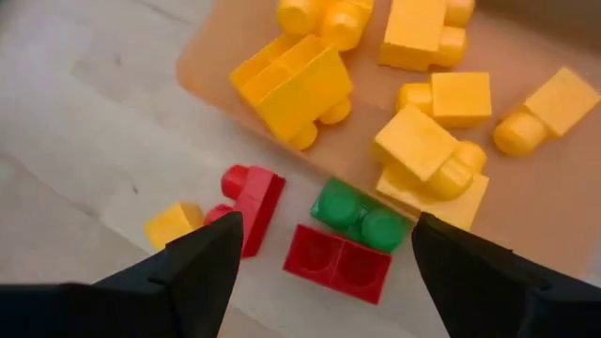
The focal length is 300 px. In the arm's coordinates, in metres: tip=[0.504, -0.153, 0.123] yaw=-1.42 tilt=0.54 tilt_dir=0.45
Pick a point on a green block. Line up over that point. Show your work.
Green block: pixel (362, 216)
Spot straight below the gripper: (341, 220)
Gap right in the image ≈ 0.014 m
Gap up in the image ≈ 0.003 m
Image right, in the arm's axes = (cos(yaw), sin(yaw)) = (cos(-1.42), sin(-1.42)) = (0.150, -0.989)
Image up, in the arm's axes = (-sin(yaw), cos(yaw)) = (0.989, 0.150)
Move = gap right × image right + gap up × image up = 0.014 × (0.150, -0.989) + 0.003 × (0.989, 0.150) = (0.005, -0.013) m
New position = tip + move = (0.504, -0.153) + (0.005, -0.013) = (0.509, -0.166) m
Distance to move = √(0.005² + (-0.013)²) = 0.014 m
Lined up before moving (within 0.02 m)? 0.014 < 0.02, so yes
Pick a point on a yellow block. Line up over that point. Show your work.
Yellow block: pixel (174, 223)
Spot straight below the gripper: (341, 220)
Gap right in the image ≈ -0.123 m
Gap up in the image ≈ -0.004 m
Image right, in the arm's axes = (cos(yaw), sin(yaw)) = (cos(-1.42), sin(-1.42)) = (0.150, -0.989)
Image up, in the arm's axes = (-sin(yaw), cos(yaw)) = (0.989, 0.150)
Move = gap right × image right + gap up × image up = -0.123 × (0.150, -0.989) + (-0.004) × (0.989, 0.150) = (-0.022, 0.121) m
New position = tip + move = (0.504, -0.153) + (-0.022, 0.121) = (0.482, -0.032) m
Distance to move = √((-0.022)² + 0.121²) = 0.123 m
Lined up before moving (within 0.02 m)? 0.123 ≥ 0.02, so no
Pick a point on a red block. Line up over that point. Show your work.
Red block: pixel (338, 263)
Spot straight below the gripper: (341, 220)
Gap right in the image ≈ -0.002 m
Gap up in the image ≈ -0.029 m
Image right, in the arm's axes = (cos(yaw), sin(yaw)) = (cos(-1.42), sin(-1.42)) = (0.150, -0.989)
Image up, in the arm's axes = (-sin(yaw), cos(yaw)) = (0.989, 0.150)
Move = gap right × image right + gap up × image up = -0.002 × (0.150, -0.989) + (-0.029) × (0.989, 0.150) = (-0.029, -0.002) m
New position = tip + move = (0.504, -0.153) + (-0.029, -0.002) = (0.475, -0.155) m
Distance to move = √((-0.029)² + (-0.002)²) = 0.029 m
Lined up before moving (within 0.02 m)? 0.029 ≥ 0.02, so no
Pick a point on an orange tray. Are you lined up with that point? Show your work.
Orange tray: pixel (526, 189)
Spot straight below the gripper: (341, 220)
Gap right in the image ≈ 0.135 m
Gap up in the image ≈ 0.024 m
Image right, in the arm's axes = (cos(yaw), sin(yaw)) = (cos(-1.42), sin(-1.42)) = (0.150, -0.989)
Image up, in the arm's axes = (-sin(yaw), cos(yaw)) = (0.989, 0.150)
Move = gap right × image right + gap up × image up = 0.135 × (0.150, -0.989) + 0.024 × (0.989, 0.150) = (0.044, -0.130) m
New position = tip + move = (0.504, -0.153) + (0.044, -0.130) = (0.548, -0.283) m
Distance to move = √(0.044² + (-0.130)²) = 0.137 m
Lined up (within 0.02 m)? 0.137 ≥ 0.02, so no
